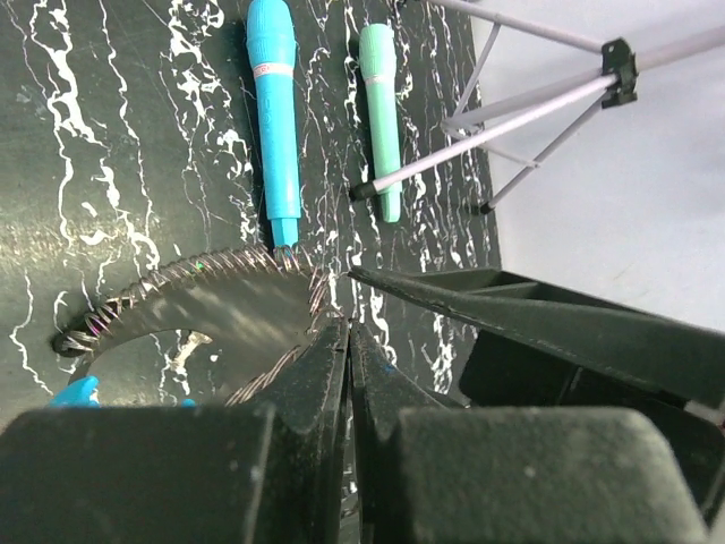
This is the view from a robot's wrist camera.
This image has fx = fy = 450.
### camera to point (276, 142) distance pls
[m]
The depth is 0.407 metres.

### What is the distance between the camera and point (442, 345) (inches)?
It's about 26.1 inches away.

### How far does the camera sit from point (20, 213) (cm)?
The depth is 27.8 centimetres.

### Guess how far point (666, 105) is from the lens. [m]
About 0.677 metres.

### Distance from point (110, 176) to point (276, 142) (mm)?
My estimate is 146 millimetres.

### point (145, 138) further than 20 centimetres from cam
yes

